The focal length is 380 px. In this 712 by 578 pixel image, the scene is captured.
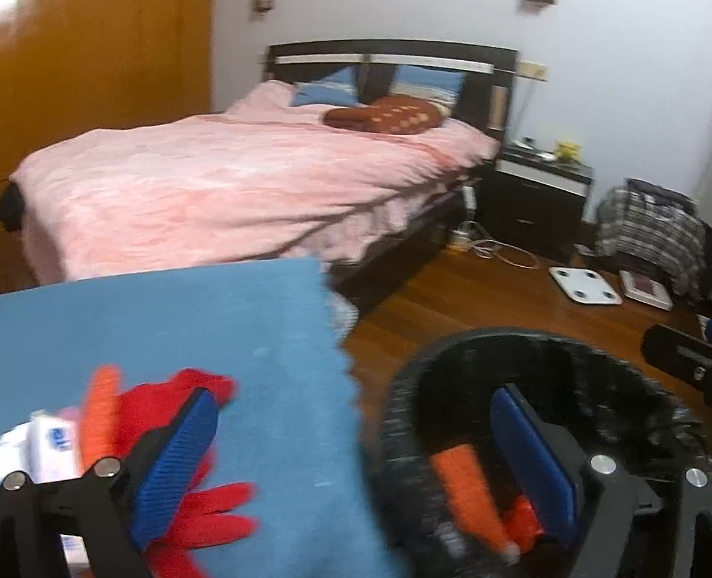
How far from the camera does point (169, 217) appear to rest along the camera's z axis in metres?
0.655

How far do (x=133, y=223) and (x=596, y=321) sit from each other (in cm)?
156.2

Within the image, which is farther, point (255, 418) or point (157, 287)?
point (157, 287)

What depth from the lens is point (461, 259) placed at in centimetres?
164.5

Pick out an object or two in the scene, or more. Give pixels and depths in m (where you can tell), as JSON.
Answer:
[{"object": "white scale", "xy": [585, 284], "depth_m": 1.491}, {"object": "white-blue packet", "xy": [50, 448]}, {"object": "red glove", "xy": [208, 515], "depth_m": 0.201}, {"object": "blue table", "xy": [172, 333], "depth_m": 0.382}, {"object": "pink cover", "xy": [245, 175], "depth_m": 0.843}, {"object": "dark nightstand", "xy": [543, 193], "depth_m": 1.584}]

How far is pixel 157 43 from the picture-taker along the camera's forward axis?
2.385 m

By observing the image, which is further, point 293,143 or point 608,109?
point 608,109

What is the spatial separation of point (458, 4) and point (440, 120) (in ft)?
2.764

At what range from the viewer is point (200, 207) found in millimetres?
701

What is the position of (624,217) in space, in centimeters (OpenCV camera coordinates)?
(131.1, -34.3, 145.5)

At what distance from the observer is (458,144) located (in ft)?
5.032

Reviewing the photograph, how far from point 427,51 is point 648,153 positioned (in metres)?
1.408

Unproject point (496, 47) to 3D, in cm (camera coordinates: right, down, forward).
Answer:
(79.1, -135.1, 166.5)

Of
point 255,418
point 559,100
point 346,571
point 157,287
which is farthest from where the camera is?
point 559,100

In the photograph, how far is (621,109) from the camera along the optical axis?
1.438 m

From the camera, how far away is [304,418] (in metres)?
0.304

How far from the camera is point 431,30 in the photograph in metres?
1.837

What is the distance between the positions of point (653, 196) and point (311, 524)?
197.6 centimetres
